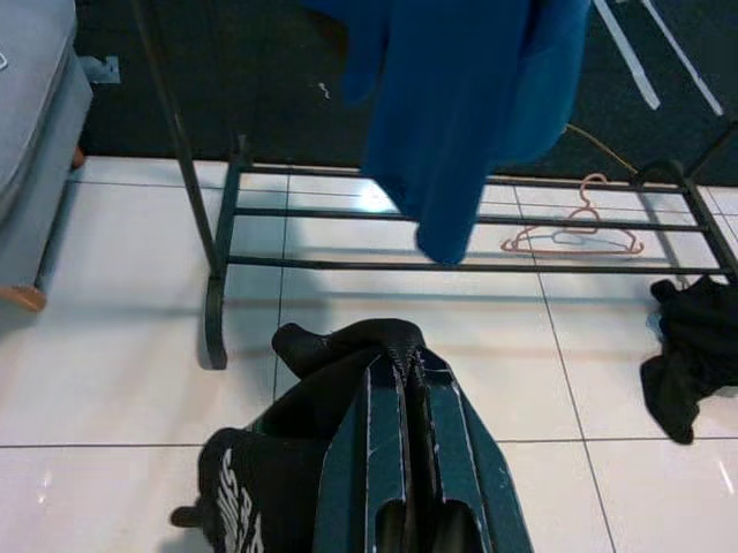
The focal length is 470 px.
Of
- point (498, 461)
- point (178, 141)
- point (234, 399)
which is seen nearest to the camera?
point (498, 461)

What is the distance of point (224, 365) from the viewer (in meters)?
0.81

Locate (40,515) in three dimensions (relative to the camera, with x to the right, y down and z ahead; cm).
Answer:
(-48.6, 34.7, 68.7)

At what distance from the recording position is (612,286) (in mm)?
1060

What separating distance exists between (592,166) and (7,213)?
1251mm

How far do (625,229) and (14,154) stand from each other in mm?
1211

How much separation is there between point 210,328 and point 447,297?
0.47 m

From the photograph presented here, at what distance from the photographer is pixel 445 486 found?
0.230 ft

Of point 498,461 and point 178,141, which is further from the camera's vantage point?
point 178,141

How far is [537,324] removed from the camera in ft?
3.21

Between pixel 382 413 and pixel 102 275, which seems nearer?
pixel 382 413

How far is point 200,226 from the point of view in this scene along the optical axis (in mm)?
656

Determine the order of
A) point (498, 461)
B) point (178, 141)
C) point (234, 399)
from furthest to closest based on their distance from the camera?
point (234, 399) > point (178, 141) > point (498, 461)

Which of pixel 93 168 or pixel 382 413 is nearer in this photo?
pixel 382 413

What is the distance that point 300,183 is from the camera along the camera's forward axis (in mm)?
1079

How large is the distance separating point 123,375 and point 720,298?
1126 mm

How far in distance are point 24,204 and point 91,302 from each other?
231mm

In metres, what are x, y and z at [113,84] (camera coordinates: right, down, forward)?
(-0.624, -0.463, 1.121)

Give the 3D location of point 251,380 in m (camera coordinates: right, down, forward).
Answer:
(-0.215, 0.182, 0.828)

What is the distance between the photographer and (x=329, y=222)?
1.03m

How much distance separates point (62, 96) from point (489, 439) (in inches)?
36.33

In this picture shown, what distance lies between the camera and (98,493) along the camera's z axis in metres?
0.71

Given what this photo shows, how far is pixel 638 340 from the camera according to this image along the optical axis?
3.280 feet
